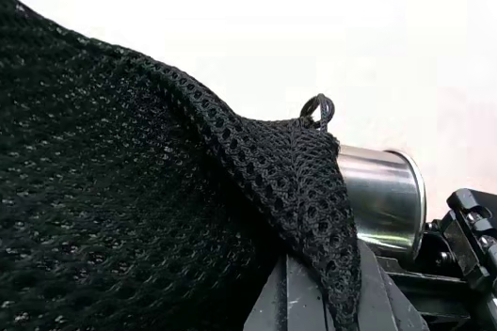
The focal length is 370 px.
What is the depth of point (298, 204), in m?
0.075
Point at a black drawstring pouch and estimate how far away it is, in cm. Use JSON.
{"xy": [106, 212], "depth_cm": 7.7}
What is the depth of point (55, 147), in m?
0.086
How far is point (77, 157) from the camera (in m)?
0.087
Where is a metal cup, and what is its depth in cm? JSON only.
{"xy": [380, 198], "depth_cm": 10.7}
